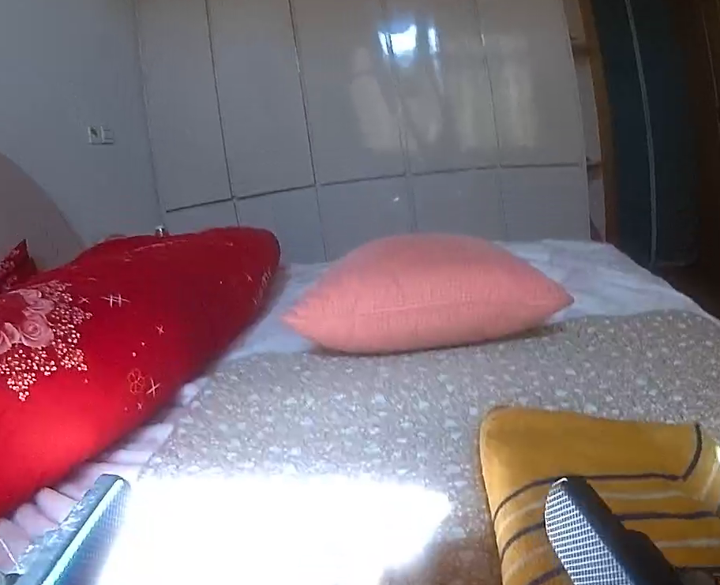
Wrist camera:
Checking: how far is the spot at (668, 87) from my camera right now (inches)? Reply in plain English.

The camera's distance to the spot at (668, 87) comes out to 102 in.

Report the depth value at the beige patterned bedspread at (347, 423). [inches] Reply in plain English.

The camera is separated from the beige patterned bedspread at (347, 423) by 22 in.

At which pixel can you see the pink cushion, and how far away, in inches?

(426, 293), 27 in

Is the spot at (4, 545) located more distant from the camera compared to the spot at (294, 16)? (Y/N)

N

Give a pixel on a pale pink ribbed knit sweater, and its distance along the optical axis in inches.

No pale pink ribbed knit sweater in view, so I can't say.

